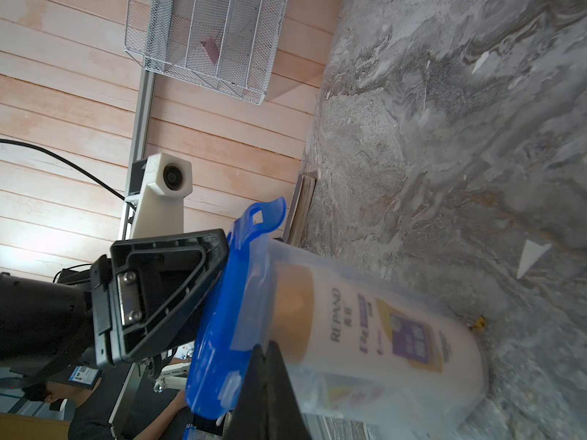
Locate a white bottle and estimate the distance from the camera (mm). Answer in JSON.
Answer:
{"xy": [390, 334], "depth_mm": 120}

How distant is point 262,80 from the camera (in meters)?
0.573

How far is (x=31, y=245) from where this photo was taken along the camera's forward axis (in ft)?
2.019

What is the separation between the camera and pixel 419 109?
0.237 meters

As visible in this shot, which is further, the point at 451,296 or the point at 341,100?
the point at 341,100

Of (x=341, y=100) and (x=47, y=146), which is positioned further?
(x=47, y=146)

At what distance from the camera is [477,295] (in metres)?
0.154

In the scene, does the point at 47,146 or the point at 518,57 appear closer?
the point at 518,57

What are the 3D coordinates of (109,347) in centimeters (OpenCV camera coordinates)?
(-9.8, 6.3, 12.1)

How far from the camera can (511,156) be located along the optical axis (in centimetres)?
15.2

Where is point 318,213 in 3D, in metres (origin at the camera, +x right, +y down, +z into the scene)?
(0.041, -0.010, 0.451)

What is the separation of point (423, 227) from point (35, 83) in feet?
2.904

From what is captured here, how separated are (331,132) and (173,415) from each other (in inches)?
53.27

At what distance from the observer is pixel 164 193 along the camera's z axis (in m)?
0.170

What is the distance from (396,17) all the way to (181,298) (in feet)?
1.246

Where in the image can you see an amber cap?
(292, 308)

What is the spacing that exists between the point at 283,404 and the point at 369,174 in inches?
10.60

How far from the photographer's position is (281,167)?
70.7 centimetres

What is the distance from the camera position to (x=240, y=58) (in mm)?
561
